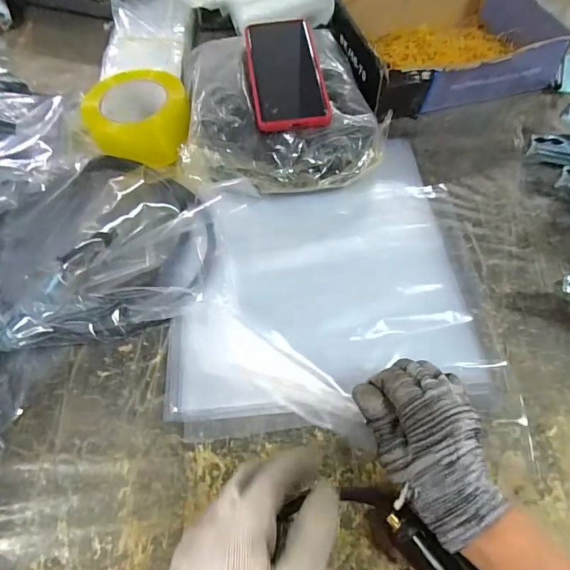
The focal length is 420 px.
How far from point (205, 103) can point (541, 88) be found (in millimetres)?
432

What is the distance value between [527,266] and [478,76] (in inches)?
9.59

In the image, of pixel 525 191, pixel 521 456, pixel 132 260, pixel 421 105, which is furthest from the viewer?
pixel 421 105

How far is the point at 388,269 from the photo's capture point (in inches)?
17.00

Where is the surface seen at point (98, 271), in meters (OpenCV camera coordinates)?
(-0.180, -0.013, 0.410)

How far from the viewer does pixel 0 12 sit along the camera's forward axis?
63.4cm

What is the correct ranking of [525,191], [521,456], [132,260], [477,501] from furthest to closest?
[525,191]
[132,260]
[521,456]
[477,501]

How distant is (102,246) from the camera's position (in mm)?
418

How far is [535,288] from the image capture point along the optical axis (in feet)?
1.337

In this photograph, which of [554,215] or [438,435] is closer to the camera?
[438,435]

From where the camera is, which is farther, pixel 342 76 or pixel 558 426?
pixel 342 76

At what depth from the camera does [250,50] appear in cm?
49.1

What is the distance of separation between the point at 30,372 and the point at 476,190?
1.591ft

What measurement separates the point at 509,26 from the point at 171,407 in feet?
2.214

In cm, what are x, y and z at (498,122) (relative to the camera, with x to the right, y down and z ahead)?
(26.7, -20.3, 53.0)

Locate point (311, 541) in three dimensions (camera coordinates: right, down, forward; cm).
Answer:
(1.6, 15.1, 24.9)

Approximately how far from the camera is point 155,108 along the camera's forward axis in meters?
0.491

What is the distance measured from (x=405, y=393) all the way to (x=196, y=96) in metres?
0.376

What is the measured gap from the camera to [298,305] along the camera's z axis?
1.350ft

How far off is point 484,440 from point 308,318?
7.00 inches

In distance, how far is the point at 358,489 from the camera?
322mm

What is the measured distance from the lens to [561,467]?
32.6 centimetres

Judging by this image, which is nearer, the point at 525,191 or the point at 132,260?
the point at 132,260
